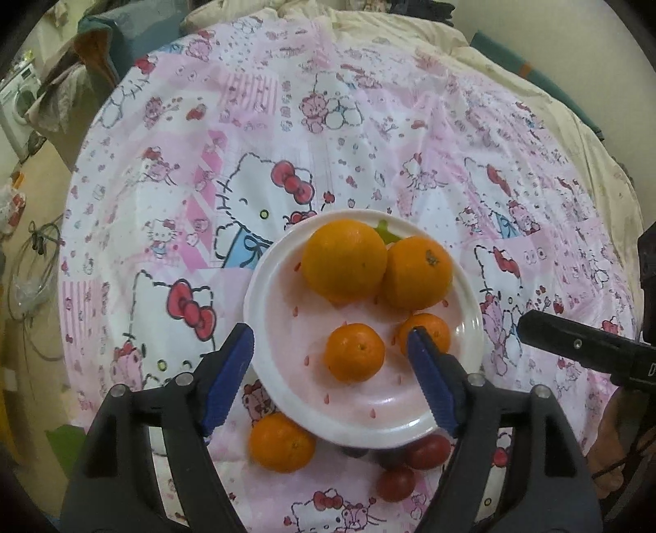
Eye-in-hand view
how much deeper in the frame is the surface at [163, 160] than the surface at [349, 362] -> Close to 4.7 centimetres.
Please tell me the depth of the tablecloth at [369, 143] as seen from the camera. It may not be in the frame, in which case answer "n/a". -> Around 26.7 centimetres.
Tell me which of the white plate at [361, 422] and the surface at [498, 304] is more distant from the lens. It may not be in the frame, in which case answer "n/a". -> The surface at [498, 304] sits farther back.
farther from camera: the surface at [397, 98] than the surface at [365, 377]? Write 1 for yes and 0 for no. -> 1
